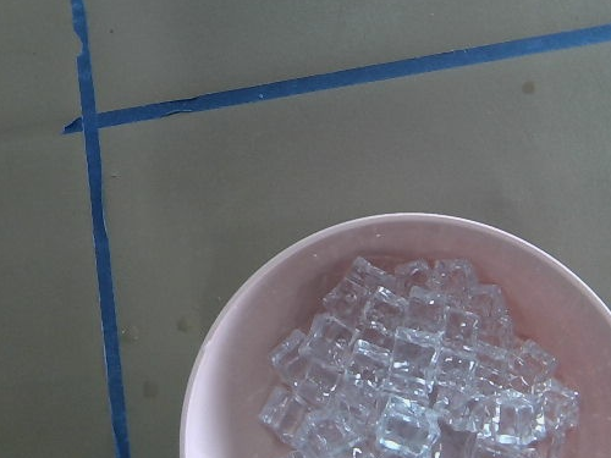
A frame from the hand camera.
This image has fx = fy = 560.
Pick the nearer of point (489, 248) and point (606, 246). Tell me briefly.
Depth-wise, of point (489, 248) and point (606, 246), the nearer is point (489, 248).
What's the 3D distance point (537, 287) to point (232, 332)? Tell me briefly.
Measured point to point, point (537, 287) and point (232, 332) are 14 centimeters apart.
How far is point (17, 420) from point (606, 246)? Tell me briefly.
Measured point to point, point (17, 420) and point (606, 246) are 38 centimeters apart.
How far is point (131, 283) from me, looking through this camera? Tell me briefly.
In camera coordinates, point (131, 283) has a depth of 36 centimeters.
